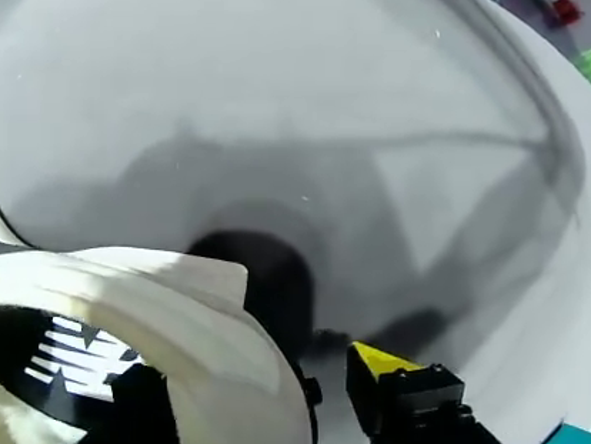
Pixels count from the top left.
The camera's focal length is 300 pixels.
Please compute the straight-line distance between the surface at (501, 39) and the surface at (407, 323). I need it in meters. approx. 0.325 meters
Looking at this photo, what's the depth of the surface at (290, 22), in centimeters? approx. 16.2 centimeters
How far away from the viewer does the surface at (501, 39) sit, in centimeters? approx. 23.5 centimeters
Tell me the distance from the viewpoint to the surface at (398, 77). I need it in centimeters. approx. 18.0 centimeters
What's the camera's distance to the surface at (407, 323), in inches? approx. 6.5 inches
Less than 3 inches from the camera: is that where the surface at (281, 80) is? no
